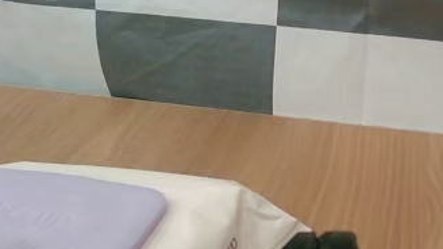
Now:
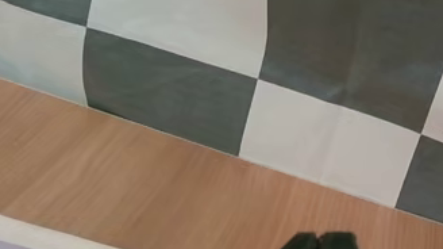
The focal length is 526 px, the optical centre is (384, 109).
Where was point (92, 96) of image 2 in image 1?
[113, 84]
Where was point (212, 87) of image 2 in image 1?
[232, 45]
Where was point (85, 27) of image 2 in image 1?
[94, 10]
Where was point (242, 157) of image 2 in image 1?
[276, 114]
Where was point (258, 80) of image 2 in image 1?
[277, 27]
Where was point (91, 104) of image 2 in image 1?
[113, 94]
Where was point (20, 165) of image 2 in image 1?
[50, 151]
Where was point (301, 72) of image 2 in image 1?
[319, 4]
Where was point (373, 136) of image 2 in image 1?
[407, 57]
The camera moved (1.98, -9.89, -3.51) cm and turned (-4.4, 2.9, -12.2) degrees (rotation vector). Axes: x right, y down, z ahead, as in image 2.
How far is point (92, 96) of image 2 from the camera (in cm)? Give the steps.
Same point in image 1: (113, 84)
Lens distortion: small
With the camera's turn undone = (113, 84) rotated by (4.4, -2.9, 12.2) degrees = (92, -20)
Parallax in y = -20 - 96 = -116 px
Pixels from centre = -20 - 109 = -129 px
Depth = (focal length * move down - pixels from centre * move ahead) / parallax = (526 * (-9.89) - (-129) * (-3.51)) / (-116) = (-5202.14 - 452.79) / (-116) = -5654.93 / (-116) = 48.7 cm
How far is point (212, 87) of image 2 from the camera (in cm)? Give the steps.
Same point in image 1: (232, 45)
Lens distortion: small
With the camera's turn undone = (232, 45) rotated by (4.4, -2.9, 12.2) degrees = (222, -32)
Parallax in y = -32 - 87 = -119 px
Pixels from centre = -32 - 109 = -141 px
Depth = (focal length * move down - pixels from centre * move ahead) / parallax = (526 * (-9.89) - (-141) * (-3.51)) / (-119) = (-5202.14 - 494.91) / (-119) = -5697.05 / (-119) = 47.9 cm
